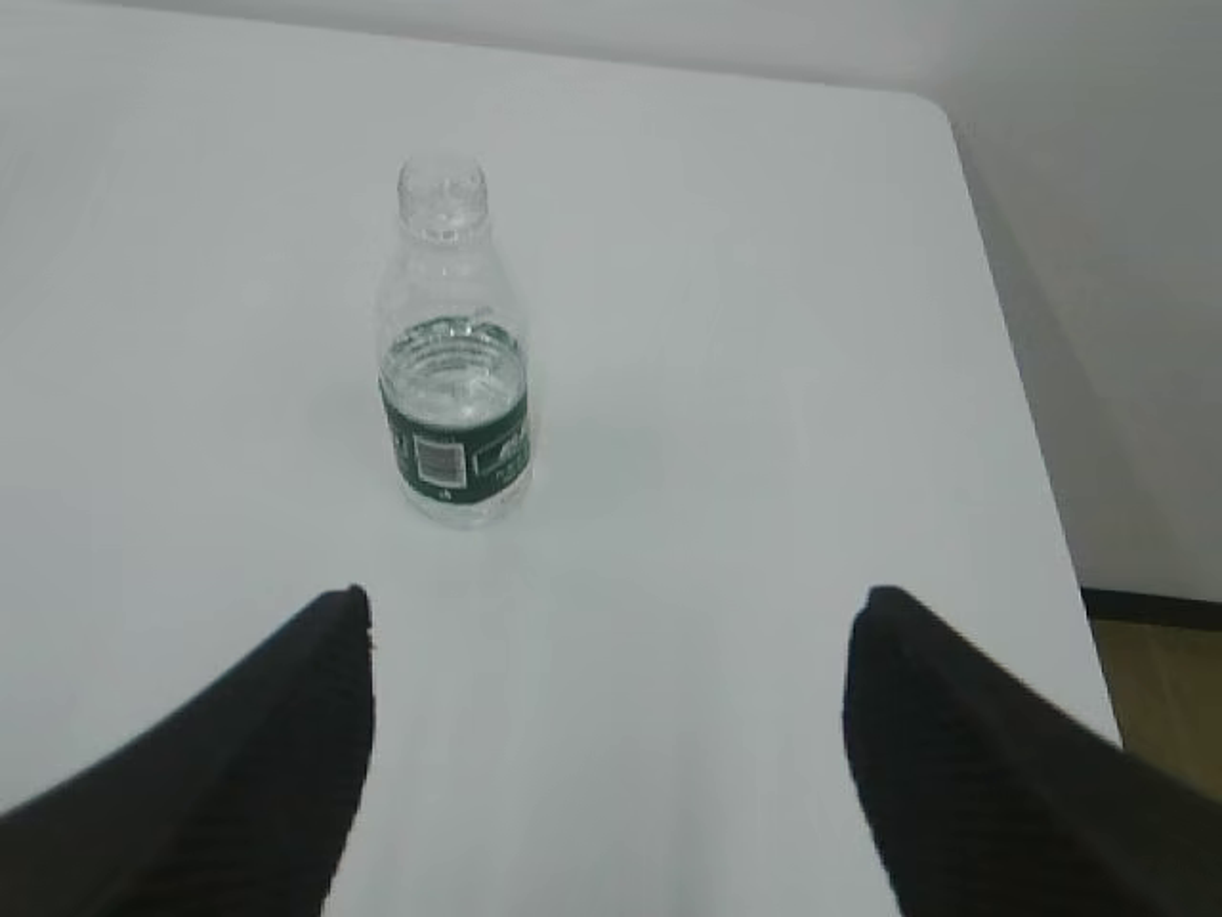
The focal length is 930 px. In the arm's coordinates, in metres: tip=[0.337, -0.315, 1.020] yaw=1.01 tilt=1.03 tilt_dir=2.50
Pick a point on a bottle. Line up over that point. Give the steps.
Bottle: pixel (451, 319)
Where the gripper would land: (495, 910)
Error right in the picture ≈ -0.030 m
Error up in the picture ≈ 0.178 m
Picture right, in the arm's axes = (cos(yaw), sin(yaw)) = (cos(1.01), sin(1.01)) = (0.532, 0.847)
Picture up, in the arm's axes = (-sin(yaw), cos(yaw)) = (-0.847, 0.532)
Move = error right × picture right + error up × picture up = -0.030 × (0.532, 0.847) + 0.178 × (-0.847, 0.532) = (-0.167, 0.069) m
Goal = tip + move = (0.337, -0.315) + (-0.167, 0.069) = (0.170, -0.246) m
Length of the move = √((-0.167)² + 0.069²) = 0.181 m
Lined up to begin with (within 0.02 m)? 0.181 ≥ 0.02, so no
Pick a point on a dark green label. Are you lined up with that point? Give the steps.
Dark green label: pixel (464, 467)
Where the gripper would land: (495, 910)
Error right in the picture ≈ -0.022 m
Error up in the picture ≈ 0.156 m
Picture right, in the arm's axes = (cos(yaw), sin(yaw)) = (cos(1.01), sin(1.01)) = (0.532, 0.847)
Picture up, in the arm's axes = (-sin(yaw), cos(yaw)) = (-0.847, 0.532)
Move = error right × picture right + error up × picture up = -0.022 × (0.532, 0.847) + 0.156 × (-0.847, 0.532) = (-0.144, 0.064) m
Goal = tip + move = (0.337, -0.315) + (-0.144, 0.064) = (0.193, -0.251) m
Length of the move = √((-0.144)² + 0.064²) = 0.158 m
Lined up (within 0.02 m)? 0.158 ≥ 0.02, so no
